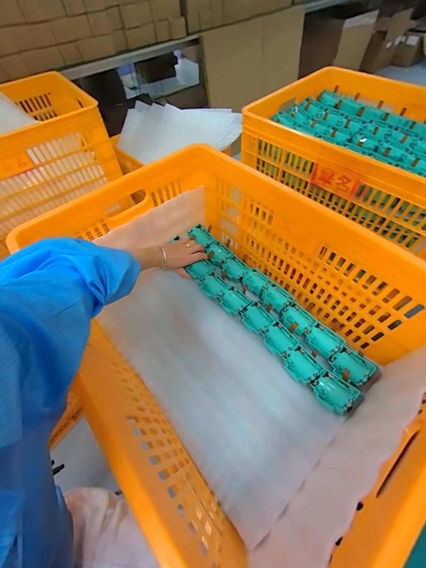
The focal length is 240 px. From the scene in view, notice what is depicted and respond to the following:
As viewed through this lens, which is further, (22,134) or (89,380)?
(22,134)

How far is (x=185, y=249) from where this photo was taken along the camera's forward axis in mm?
657

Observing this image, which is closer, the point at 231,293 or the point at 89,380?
the point at 89,380

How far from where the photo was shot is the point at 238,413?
50.7 centimetres

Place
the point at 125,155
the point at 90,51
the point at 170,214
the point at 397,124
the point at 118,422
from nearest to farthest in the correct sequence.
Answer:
the point at 118,422 < the point at 170,214 < the point at 397,124 < the point at 90,51 < the point at 125,155

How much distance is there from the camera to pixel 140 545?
1.386 ft

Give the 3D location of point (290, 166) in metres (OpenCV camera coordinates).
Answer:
(0.218, -0.328, 0.659)

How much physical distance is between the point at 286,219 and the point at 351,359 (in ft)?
1.118

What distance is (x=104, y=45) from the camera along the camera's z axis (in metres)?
1.097

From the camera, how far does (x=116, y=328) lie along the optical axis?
55.7 cm

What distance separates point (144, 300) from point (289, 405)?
409mm

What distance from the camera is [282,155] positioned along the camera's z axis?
65.5cm

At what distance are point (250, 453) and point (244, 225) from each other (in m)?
0.516

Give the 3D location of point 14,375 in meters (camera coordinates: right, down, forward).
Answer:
(-0.171, 0.078, 0.202)

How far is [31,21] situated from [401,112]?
139.1cm

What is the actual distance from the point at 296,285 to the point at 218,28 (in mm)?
1702

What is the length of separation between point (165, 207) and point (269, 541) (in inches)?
26.21

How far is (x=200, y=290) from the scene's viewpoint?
0.669m

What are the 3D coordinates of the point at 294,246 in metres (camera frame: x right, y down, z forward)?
(0.182, -0.083, 0.524)

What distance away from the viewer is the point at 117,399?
32.8 centimetres

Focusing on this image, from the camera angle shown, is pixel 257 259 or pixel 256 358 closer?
pixel 256 358

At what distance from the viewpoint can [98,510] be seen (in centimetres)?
45.0

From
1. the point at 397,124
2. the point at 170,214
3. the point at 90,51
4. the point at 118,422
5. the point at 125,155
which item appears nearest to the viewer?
the point at 118,422
